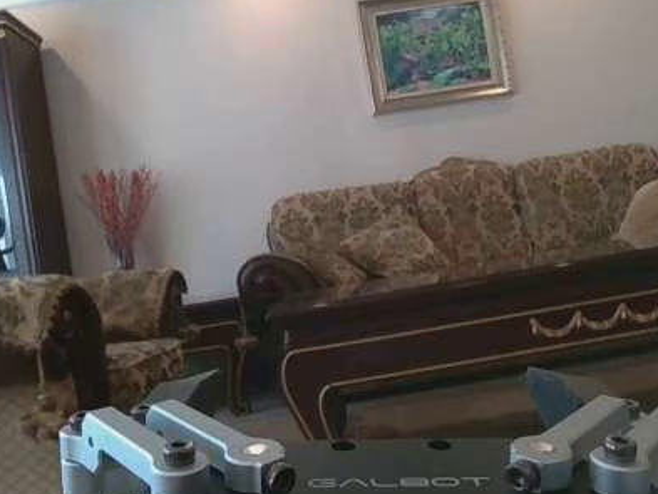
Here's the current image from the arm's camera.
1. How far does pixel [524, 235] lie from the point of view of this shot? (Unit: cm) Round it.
319 cm
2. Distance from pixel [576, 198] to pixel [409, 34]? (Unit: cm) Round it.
124 cm
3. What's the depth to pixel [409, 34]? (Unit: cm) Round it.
350 cm
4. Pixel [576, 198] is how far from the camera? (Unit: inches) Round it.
124 in
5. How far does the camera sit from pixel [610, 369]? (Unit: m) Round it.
2.38 m
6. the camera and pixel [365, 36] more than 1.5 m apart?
Yes
